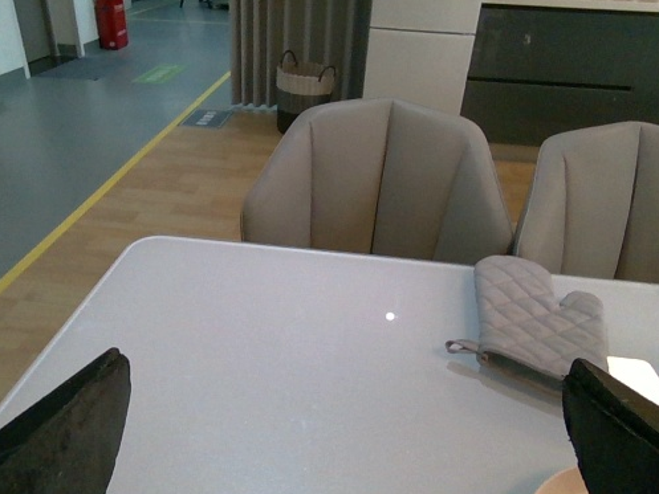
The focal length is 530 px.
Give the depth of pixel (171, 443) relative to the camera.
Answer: 48.3 centimeters.
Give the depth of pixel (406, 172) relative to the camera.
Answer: 90.1 centimeters.
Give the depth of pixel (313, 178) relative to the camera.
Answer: 91.0 centimeters.
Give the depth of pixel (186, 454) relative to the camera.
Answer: 47.2 centimeters.
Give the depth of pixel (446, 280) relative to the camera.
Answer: 78.6 centimeters.
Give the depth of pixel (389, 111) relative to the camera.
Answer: 89.4 centimeters.
